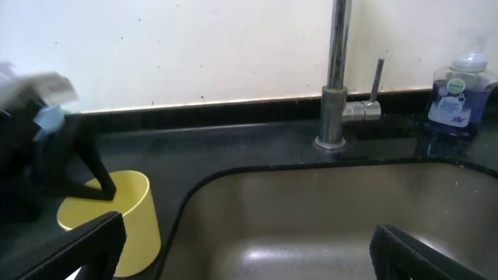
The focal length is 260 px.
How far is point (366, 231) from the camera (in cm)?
44.5
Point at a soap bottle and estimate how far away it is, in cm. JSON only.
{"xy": [464, 85], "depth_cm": 39.9}
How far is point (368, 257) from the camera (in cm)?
43.3
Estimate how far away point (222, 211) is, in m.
0.41
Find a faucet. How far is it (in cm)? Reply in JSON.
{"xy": [339, 111], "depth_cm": 38.5}
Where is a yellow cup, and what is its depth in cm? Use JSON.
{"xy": [135, 251], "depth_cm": 23.3}
